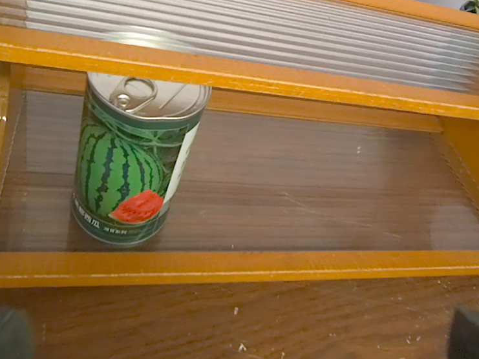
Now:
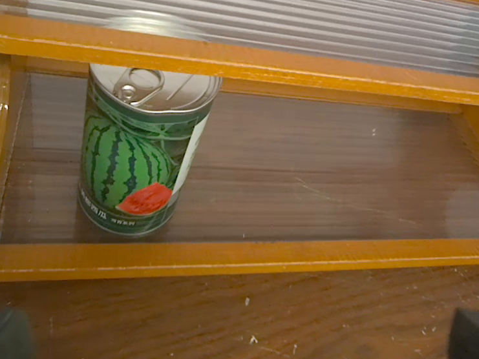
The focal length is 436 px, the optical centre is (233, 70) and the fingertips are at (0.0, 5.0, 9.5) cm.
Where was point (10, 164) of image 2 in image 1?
[6, 177]
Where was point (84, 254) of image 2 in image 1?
[77, 262]
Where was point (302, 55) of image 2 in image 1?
[287, 68]
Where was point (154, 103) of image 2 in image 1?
[148, 111]
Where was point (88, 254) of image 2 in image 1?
[81, 261]
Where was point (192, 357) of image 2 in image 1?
out of view
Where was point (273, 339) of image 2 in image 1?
[261, 347]
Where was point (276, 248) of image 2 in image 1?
[264, 257]
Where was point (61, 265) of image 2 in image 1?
[55, 271]
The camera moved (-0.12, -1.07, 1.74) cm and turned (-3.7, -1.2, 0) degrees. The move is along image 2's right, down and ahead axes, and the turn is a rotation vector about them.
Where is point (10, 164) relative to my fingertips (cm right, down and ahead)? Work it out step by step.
Match in image 1: (6, 177)
Lens distortion: small, but non-square pixels can throw off triangulation
Depth ≈ 30.9 cm
Right of the camera ≈ -15.8 cm
Down from the camera ≈ 6.2 cm
From the fingertips = (right, down, depth) − fingertips = (-15.8, 6.2, 30.9) − (0.0, 5.0, 9.5) = (-15.8, 1.2, 21.4) cm
Would the fingertips close on that exact spot? no
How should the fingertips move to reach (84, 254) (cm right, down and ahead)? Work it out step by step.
Match in image 1: (77, 262)
Lens distortion: small
Corrected for the turn = (77, 262) rotated by (3.7, 1.2, 0) degrees = (91, 228)
Disparity in y = 228 − 254 = -26 px
Pixels from centre = 228 − 70 = 158 px
Depth = (focal length × move down − pixels from centre × move ahead) ÷ disparity = (436 × (-1.07) − 158 × 1.74) ÷ (-26) = (-466.52 − 274.92) ÷ (-26) = -741.44 ÷ (-26) = 28.5 cm
Right of the camera ≈ -9.8 cm
Down from the camera ≈ 11.2 cm
From the fingertips = (right, down, depth) − fingertips = (-9.8, 11.2, 28.5) − (0.0, 5.0, 9.5) = (-9.8, 6.2, 19.0) cm
Would the fingertips close on that exact spot? no
